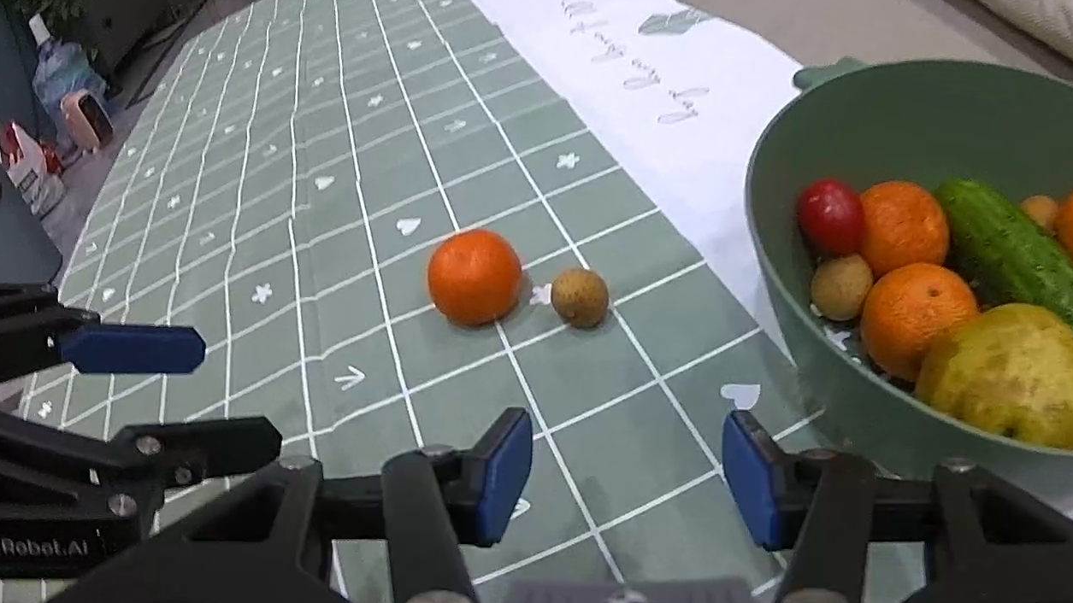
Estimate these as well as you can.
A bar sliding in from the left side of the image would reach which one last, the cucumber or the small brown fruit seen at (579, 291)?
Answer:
The cucumber
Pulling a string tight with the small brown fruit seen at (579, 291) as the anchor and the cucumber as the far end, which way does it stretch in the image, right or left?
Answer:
Right
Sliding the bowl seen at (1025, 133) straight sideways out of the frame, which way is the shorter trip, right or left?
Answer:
Right
